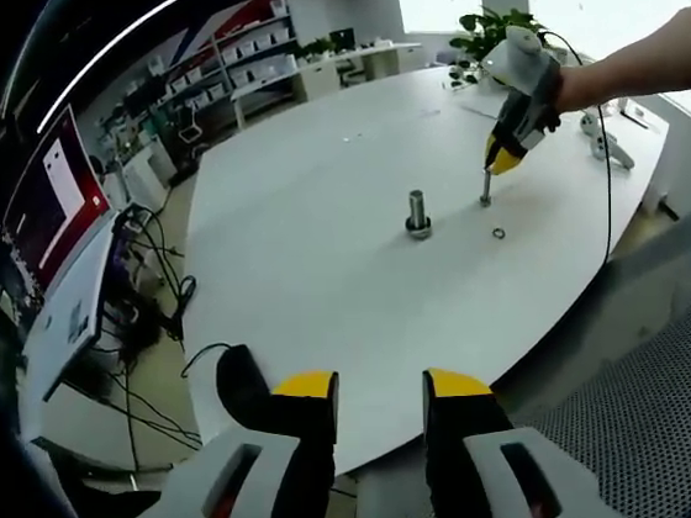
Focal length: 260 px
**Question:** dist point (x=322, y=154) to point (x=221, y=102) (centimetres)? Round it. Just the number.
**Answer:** 496

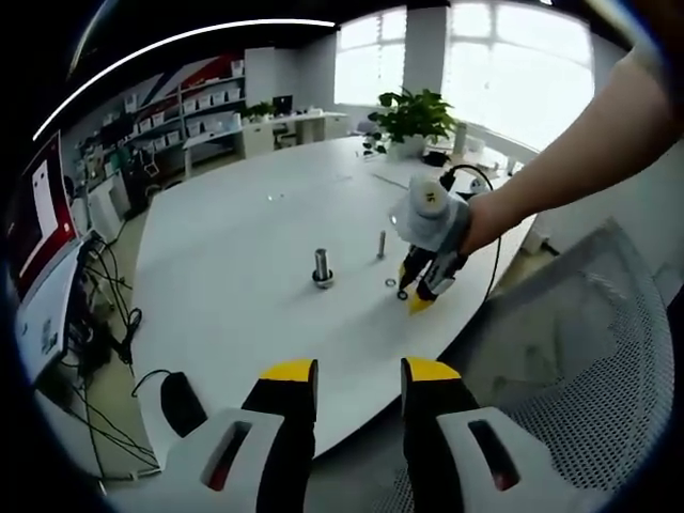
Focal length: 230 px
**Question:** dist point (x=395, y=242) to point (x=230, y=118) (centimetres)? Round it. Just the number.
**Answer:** 336

